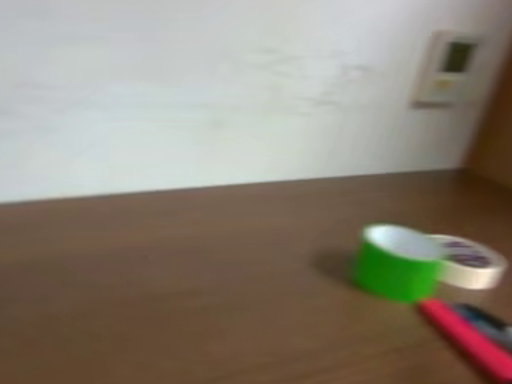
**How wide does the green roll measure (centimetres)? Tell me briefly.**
Roughly 8.0 centimeters.

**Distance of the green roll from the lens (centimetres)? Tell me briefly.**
The camera is 47.4 centimeters from the green roll.

